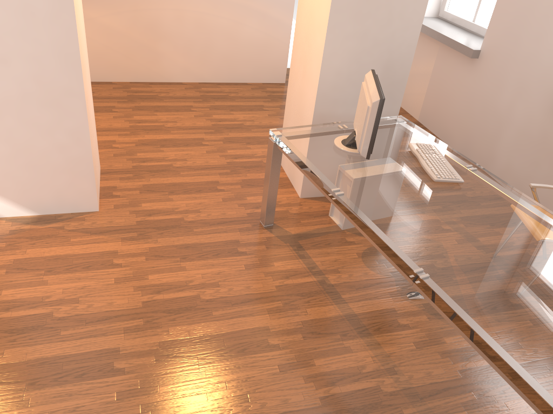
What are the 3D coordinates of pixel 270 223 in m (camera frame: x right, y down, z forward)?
(-0.05, 0.12, 3.48)

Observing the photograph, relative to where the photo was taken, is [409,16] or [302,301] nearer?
[302,301]

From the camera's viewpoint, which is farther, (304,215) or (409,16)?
(304,215)

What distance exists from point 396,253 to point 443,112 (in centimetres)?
341

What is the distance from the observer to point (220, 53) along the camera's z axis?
570 cm

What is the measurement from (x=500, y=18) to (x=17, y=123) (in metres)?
3.97

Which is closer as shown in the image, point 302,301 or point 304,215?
point 302,301

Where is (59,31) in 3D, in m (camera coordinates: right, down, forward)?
(-1.23, -1.00, 2.72)

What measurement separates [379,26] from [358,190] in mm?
1323

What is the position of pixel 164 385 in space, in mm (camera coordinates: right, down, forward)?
(-540, 864, 2317)

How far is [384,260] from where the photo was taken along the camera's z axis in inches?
130

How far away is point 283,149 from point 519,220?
1382 mm

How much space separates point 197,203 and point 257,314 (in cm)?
120

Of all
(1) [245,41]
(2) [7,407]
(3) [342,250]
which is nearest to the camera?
(2) [7,407]

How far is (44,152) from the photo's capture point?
3.08 m

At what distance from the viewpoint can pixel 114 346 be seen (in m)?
2.48

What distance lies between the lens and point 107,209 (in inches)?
136

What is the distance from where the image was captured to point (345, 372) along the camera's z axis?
2490 mm

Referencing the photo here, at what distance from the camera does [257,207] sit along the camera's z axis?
3.69 metres

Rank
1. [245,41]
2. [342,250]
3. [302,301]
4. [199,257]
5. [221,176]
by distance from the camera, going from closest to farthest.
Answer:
[302,301], [199,257], [342,250], [221,176], [245,41]

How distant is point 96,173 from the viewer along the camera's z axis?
11.3 ft

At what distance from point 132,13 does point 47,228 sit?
9.83 ft

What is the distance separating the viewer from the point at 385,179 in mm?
2717
